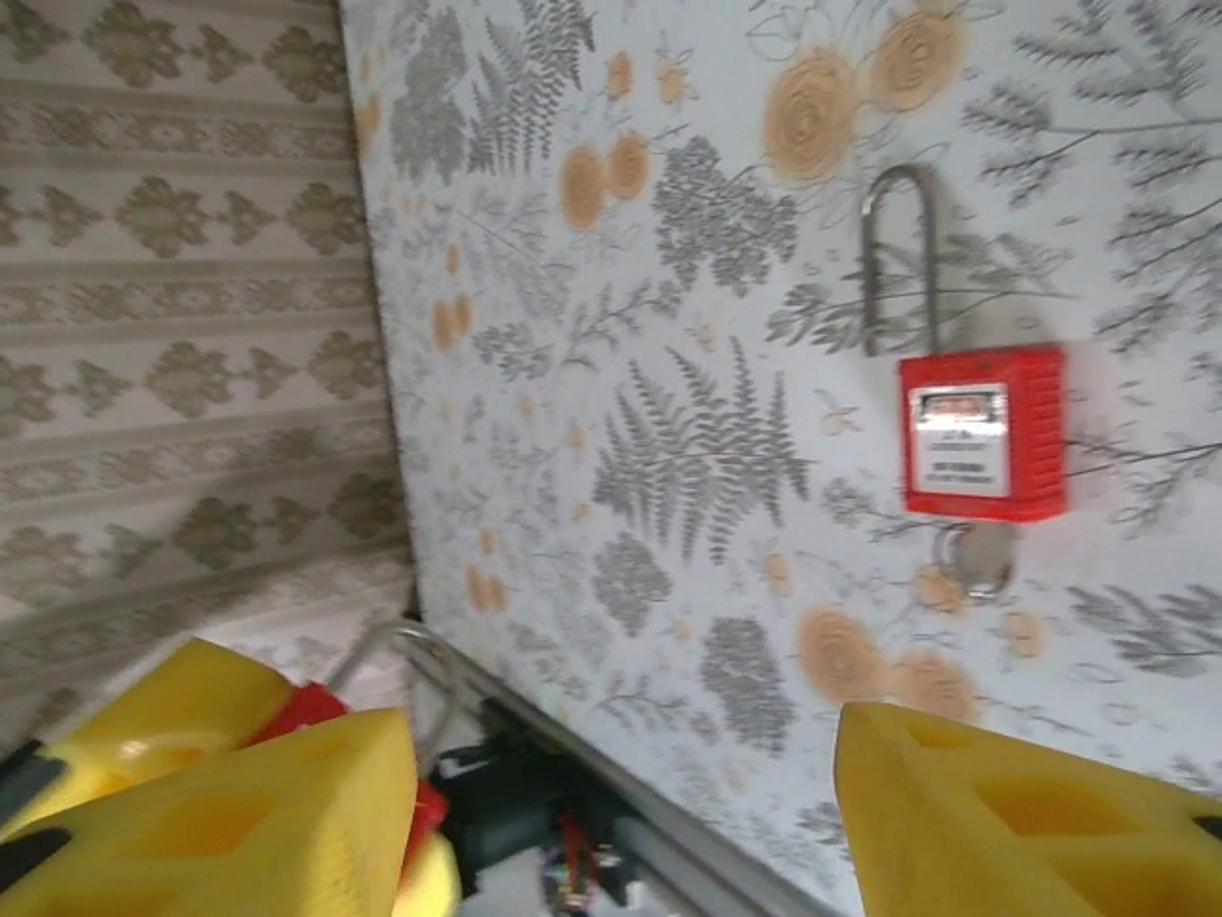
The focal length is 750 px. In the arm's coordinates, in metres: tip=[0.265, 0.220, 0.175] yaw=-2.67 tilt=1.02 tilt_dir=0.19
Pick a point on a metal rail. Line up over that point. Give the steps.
Metal rail: pixel (695, 847)
Going straight down, the gripper lands at: (1183, 523)
Offset right in the image ≈ -0.194 m
Offset up in the image ≈ -0.221 m
Image right, in the arm's axes = (cos(yaw), sin(yaw)) = (cos(-2.67), sin(-2.67)) = (-0.891, -0.454)
Image up, in the arm's axes = (-sin(yaw), cos(yaw)) = (0.454, -0.891)
Move = offset right × image right + offset up × image up = -0.194 × (-0.891, -0.454) + (-0.221) × (0.454, -0.891) = (0.073, 0.285) m
Target = tip + move = (0.265, 0.220) + (0.073, 0.285) = (0.338, 0.505) m
Distance to move = √(0.073² + 0.285²) = 0.294 m
Lined up to begin with (within 0.02 m)? 0.294 ≥ 0.02, so no
